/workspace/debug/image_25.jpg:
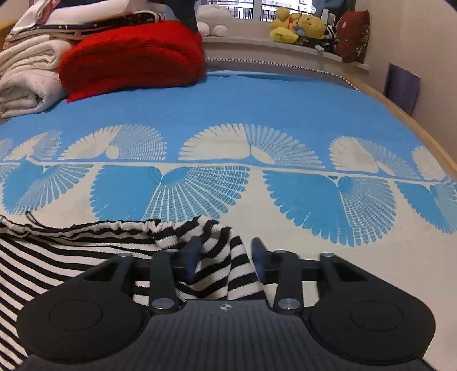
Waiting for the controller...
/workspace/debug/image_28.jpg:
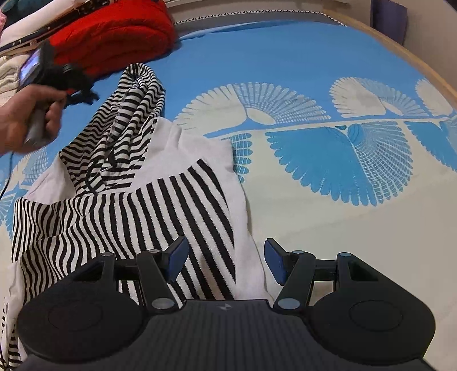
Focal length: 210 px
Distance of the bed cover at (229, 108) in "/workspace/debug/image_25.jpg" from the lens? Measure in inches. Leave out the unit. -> 21.7
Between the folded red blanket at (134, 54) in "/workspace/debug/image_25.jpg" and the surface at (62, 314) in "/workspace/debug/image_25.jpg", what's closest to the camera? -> surface at (62, 314) in "/workspace/debug/image_25.jpg"
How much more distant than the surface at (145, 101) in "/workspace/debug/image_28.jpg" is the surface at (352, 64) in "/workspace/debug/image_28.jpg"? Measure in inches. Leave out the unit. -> 2.5
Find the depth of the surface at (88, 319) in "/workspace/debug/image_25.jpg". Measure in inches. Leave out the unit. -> 1.7
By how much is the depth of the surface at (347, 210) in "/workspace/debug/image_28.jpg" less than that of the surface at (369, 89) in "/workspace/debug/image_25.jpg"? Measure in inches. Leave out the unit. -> 23.1
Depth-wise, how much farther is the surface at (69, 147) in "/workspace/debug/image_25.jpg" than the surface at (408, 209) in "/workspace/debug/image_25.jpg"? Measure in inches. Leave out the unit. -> 3.9
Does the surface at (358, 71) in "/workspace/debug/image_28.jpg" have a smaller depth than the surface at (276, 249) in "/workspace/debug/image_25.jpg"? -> nope
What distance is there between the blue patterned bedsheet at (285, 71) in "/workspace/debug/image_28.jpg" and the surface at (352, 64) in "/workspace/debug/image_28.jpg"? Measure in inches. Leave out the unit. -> 8.9
